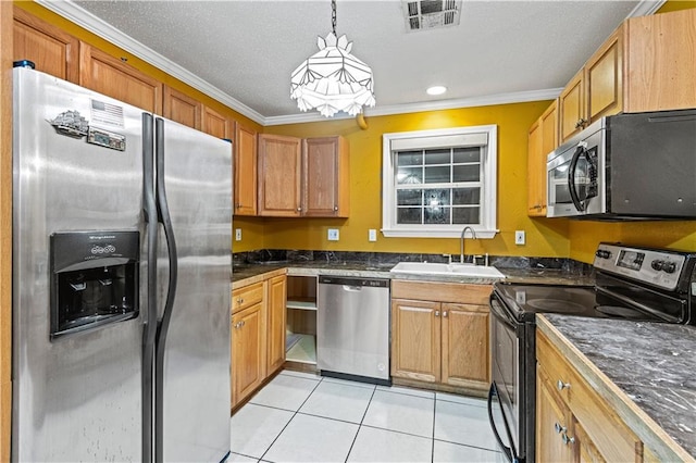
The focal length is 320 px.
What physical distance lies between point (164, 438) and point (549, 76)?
330 cm

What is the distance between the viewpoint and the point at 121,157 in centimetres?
113

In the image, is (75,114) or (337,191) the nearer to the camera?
(75,114)

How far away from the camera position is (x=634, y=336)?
1.08m

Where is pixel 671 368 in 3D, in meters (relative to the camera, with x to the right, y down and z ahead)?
(0.84, 0.36, 0.83)

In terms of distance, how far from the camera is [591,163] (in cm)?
143

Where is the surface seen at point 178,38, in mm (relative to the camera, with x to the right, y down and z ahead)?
(-1059, -1209, 1999)

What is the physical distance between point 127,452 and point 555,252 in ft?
10.1

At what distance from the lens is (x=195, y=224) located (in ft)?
4.75

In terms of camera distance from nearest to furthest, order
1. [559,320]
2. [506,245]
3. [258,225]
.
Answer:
[559,320], [506,245], [258,225]

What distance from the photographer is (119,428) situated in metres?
1.14

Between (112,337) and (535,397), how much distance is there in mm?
1706

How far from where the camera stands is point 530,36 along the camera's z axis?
1960 mm

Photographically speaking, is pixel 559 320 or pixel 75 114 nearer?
pixel 75 114

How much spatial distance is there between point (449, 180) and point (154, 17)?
2.55 m

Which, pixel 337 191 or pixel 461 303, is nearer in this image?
pixel 461 303

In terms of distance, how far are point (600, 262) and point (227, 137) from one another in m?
2.65

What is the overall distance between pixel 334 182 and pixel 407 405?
1.97 meters

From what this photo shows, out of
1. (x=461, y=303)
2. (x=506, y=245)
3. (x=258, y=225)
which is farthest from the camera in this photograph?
(x=258, y=225)

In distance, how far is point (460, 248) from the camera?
2.95 m

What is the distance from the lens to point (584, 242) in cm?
242

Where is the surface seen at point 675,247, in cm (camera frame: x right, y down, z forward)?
(152, 7, 148)

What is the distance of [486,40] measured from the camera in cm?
200
